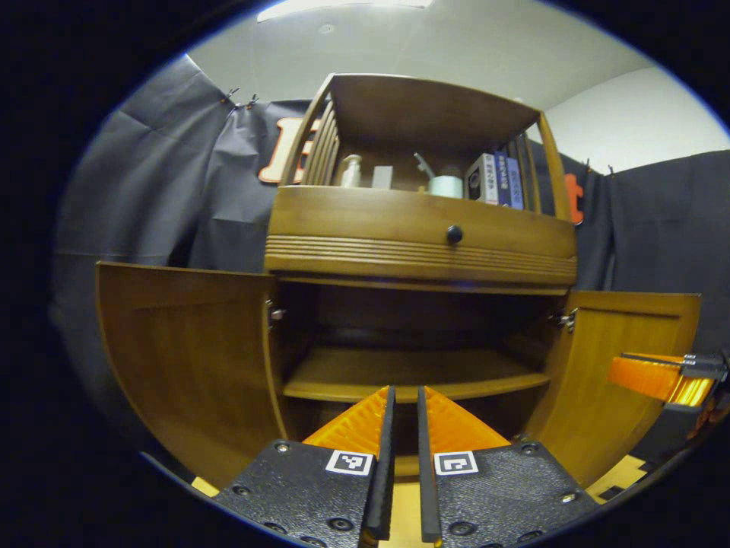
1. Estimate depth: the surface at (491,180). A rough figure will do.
54 cm
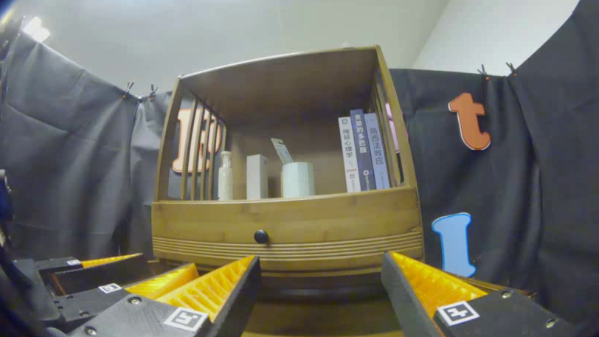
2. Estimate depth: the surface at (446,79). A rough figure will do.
90 cm
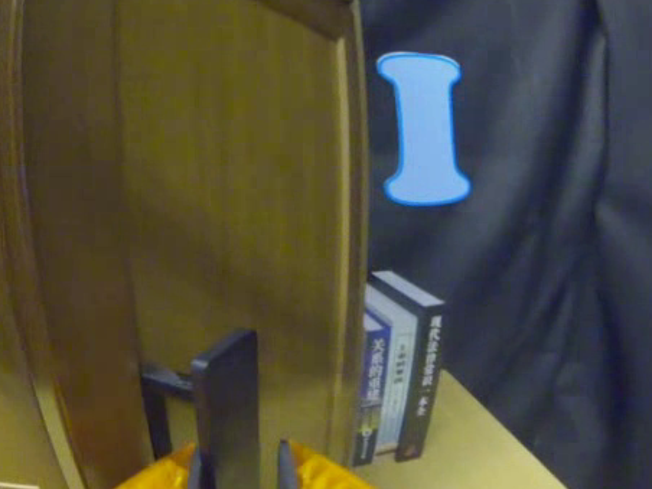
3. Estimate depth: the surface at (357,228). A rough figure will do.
37 cm
